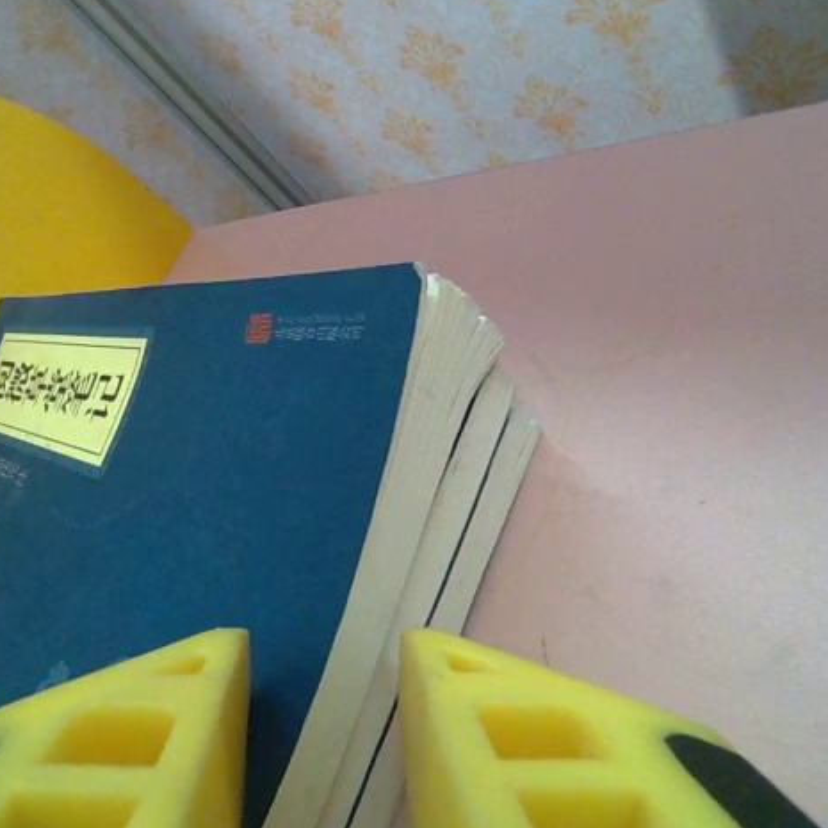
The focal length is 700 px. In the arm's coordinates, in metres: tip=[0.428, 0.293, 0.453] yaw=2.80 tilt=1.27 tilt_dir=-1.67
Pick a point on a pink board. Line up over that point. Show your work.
Pink board: pixel (711, 424)
Going straight down, the gripper lands at: (328, 660)
Error right in the picture: about 0.054 m
Error up in the picture: about 0.030 m
Picture right, in the arm's axes = (cos(yaw), sin(yaw)) = (cos(2.80), sin(2.80)) = (-0.942, 0.335)
Picture up, in the arm's axes = (-sin(yaw), cos(yaw)) = (-0.335, -0.942)
Move = error right * picture right + error up * picture up = 0.054 * (-0.942, 0.335) + 0.030 * (-0.335, -0.942) = (-0.061, -0.010) m
New position = tip + move = (0.428, 0.293) + (-0.061, -0.010) = (0.367, 0.283) m
Length of the move = sqrt((-0.061)^2 + (-0.010)^2) = 0.062 m
Lined up already (within 0.02 m)? 0.062 >= 0.02, so no
